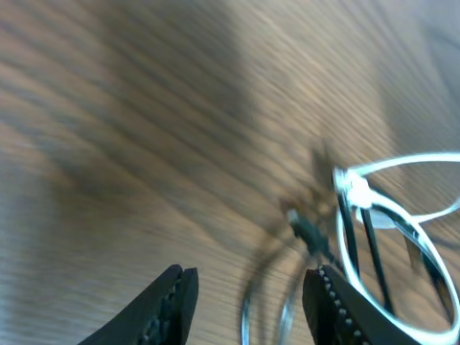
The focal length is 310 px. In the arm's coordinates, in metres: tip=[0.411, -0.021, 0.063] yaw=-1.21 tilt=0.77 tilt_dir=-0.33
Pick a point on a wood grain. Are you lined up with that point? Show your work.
Wood grain: pixel (145, 113)
Where the gripper would land if lowered vertically: (173, 252)
Error right in the picture ≈ -0.017 m
Error up in the picture ≈ 0.068 m
Picture right, in the arm's axes = (cos(yaw), sin(yaw)) = (cos(-1.21), sin(-1.21)) = (0.353, -0.936)
Picture up, in the arm's axes = (-sin(yaw), cos(yaw)) = (0.936, 0.353)
Move = error right × picture right + error up × picture up = -0.017 × (0.353, -0.936) + 0.068 × (0.936, 0.353) = (0.058, 0.040) m
Target = tip + move = (0.411, -0.021) + (0.058, 0.040) = (0.469, 0.019) m
Distance to move = √(0.058² + 0.040²) = 0.070 m
Lined up (within 0.02 m)? 0.070 ≥ 0.02, so no
